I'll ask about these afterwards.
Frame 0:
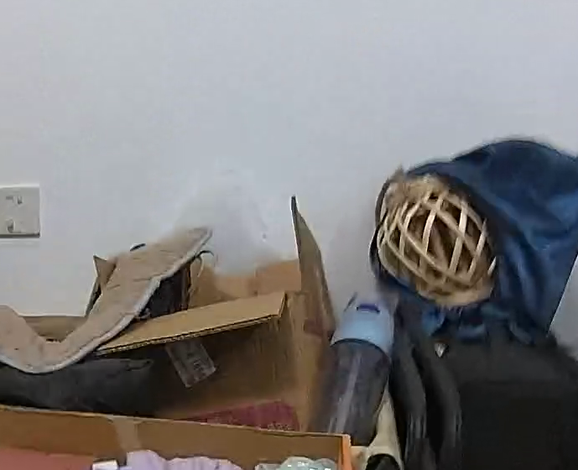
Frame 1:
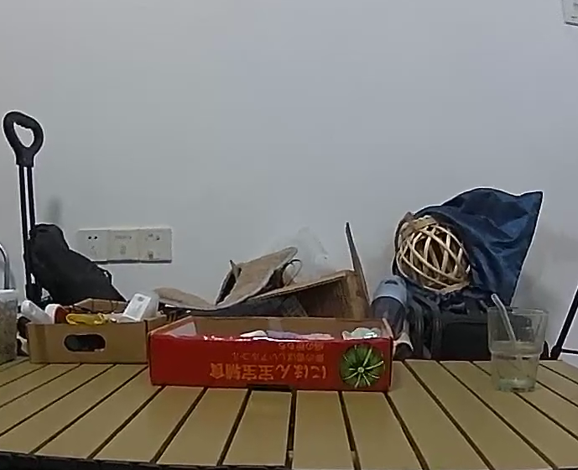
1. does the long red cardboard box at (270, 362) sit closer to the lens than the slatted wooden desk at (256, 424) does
Nope.
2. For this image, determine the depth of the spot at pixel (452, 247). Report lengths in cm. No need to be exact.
The depth is 143 cm.
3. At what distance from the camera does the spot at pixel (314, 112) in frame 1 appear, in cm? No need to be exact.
162 cm from the camera.
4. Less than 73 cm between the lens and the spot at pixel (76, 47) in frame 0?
Nope.
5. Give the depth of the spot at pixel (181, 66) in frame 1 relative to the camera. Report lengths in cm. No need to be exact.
About 163 cm from the camera.
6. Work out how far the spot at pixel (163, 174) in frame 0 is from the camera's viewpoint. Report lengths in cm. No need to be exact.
Approximately 103 cm.
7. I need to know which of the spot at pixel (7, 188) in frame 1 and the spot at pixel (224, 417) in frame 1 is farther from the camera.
The farther one is the spot at pixel (7, 188) in frame 1.
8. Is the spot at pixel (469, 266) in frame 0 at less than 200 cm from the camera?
Yep.
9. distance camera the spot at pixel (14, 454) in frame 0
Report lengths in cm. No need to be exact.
Somewhere near 47 cm.
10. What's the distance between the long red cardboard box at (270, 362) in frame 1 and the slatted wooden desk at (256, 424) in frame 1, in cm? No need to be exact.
Estimated: 17 cm.
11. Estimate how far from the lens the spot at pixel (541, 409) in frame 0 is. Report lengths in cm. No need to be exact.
Around 68 cm.
